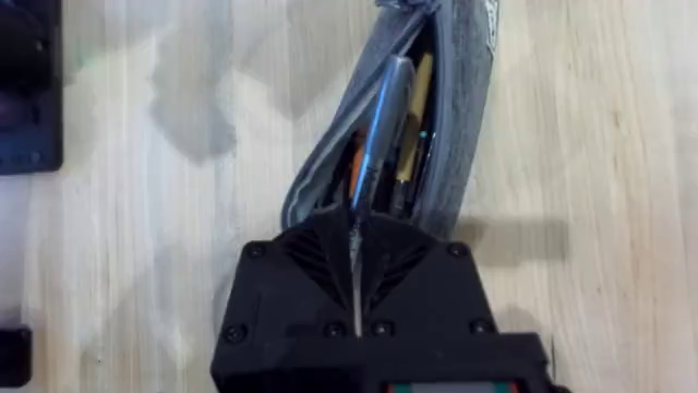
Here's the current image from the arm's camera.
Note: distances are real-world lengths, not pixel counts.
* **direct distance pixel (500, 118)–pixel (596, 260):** 12.1 cm
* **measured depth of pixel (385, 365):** 11.0 cm
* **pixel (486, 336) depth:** 11.8 cm
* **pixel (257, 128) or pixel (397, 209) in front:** pixel (397, 209)
